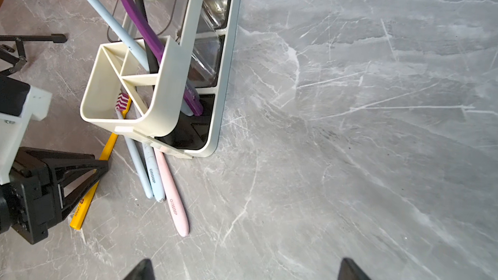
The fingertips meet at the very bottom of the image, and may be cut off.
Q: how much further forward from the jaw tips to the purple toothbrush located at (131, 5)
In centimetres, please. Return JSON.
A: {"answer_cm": 11.7}
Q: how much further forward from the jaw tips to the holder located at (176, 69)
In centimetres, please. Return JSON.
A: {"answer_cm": 14.9}
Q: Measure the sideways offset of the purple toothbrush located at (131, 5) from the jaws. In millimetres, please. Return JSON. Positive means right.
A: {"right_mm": -78}
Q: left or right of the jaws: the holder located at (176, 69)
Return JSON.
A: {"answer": "left"}
